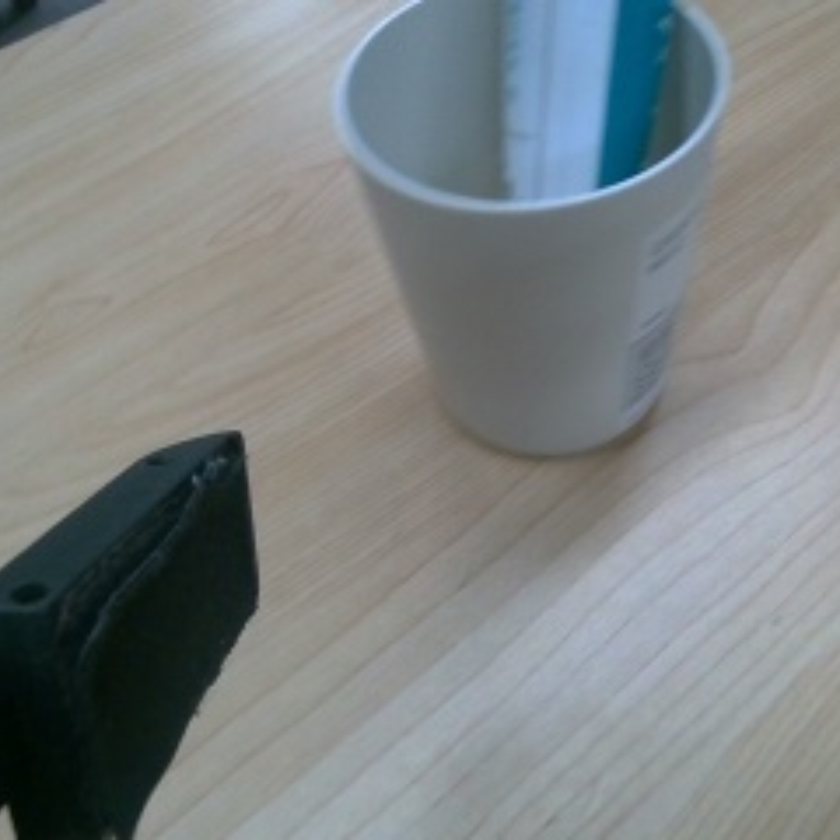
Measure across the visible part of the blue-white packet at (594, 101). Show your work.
Real size ~ 3.3 cm
Endpoints: (502, 101), (659, 101)
Size in the image = 659 - 502 = 157 px
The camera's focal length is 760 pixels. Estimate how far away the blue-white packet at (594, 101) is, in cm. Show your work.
Distance from the camera = focal length * real size / size in the image = 760 * 3.3 / 157 = 16.0 cm
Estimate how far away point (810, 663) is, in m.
0.177
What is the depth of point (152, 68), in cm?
33.5
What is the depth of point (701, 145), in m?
0.136
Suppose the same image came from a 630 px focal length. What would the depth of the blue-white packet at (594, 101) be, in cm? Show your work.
Distance from the camera = focal length * real size / size in the image = 630 * 3.3 / 157 = 13.2 cm
